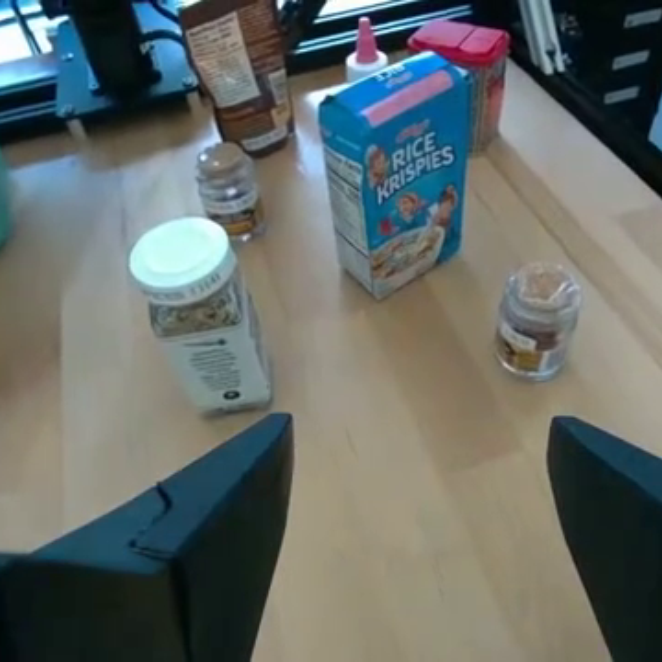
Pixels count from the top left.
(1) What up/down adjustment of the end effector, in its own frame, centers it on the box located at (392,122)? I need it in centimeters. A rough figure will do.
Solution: 5 centimeters up
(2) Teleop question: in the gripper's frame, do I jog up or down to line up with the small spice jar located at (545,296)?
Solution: Down
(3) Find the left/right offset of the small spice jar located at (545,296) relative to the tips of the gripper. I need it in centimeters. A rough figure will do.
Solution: 8 centimeters right
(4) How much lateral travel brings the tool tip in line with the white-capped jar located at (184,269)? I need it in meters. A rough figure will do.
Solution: 0.09 meters left
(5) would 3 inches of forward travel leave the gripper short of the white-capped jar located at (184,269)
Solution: Yes
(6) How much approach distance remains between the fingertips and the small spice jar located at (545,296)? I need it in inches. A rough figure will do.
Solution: 8 inches
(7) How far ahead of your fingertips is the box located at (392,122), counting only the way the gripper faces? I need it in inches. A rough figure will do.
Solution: 9 inches
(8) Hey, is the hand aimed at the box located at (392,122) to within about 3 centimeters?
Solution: No
